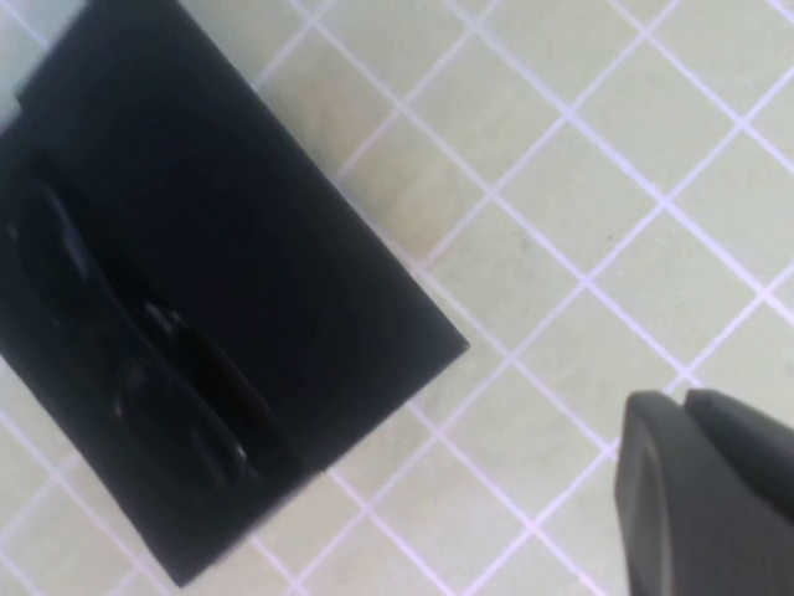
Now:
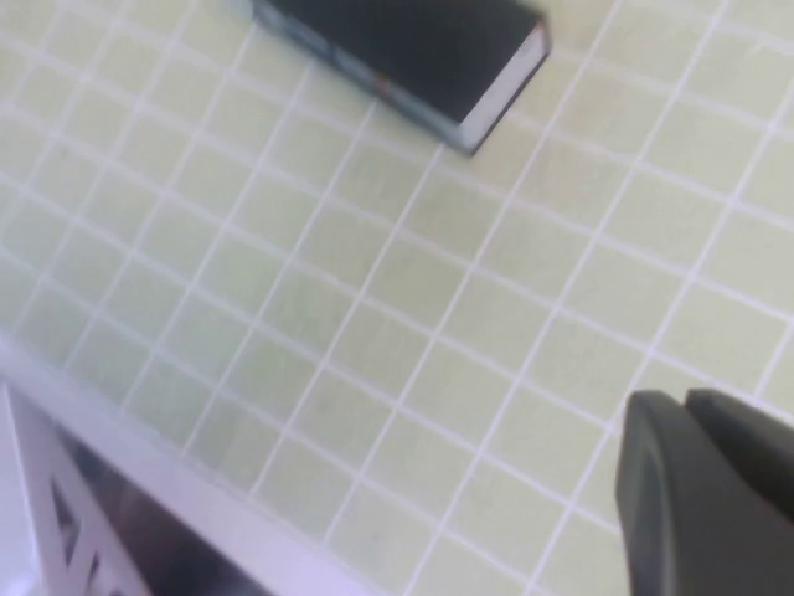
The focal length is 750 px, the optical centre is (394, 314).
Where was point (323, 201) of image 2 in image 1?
out of view
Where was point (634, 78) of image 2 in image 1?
[422, 552]
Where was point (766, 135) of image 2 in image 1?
out of view
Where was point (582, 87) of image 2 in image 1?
[357, 535]
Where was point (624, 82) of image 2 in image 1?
[409, 552]
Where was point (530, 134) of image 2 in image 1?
[274, 572]
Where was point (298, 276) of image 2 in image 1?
out of view
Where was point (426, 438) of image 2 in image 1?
out of view
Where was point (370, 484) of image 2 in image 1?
out of view
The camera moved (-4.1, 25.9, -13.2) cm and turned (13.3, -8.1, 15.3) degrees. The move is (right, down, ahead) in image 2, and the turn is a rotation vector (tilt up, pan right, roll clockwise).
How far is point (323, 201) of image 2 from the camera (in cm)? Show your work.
Match in image 1: out of view, so can't triangulate
Depth by eye ≈ 41.6 cm
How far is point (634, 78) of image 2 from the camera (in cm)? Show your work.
Match in image 1: (422, 552)
Lens distortion: small
With the camera's turn undone = (422, 552) rotated by (-13.3, 8.1, -15.3) degrees = (634, 735)
Disparity in y = 735 − 78 = 657 px
Pixels from centre = 735 − 314 = 421 px
Depth = (focal length × move down − pixels from centre × move ahead) / disparity = (750 × 25.9 − 421 × (-13.2)) / 657 = (19425 − (-5557.2)) / 657 = 24982.2 / 657 = 38.0 cm
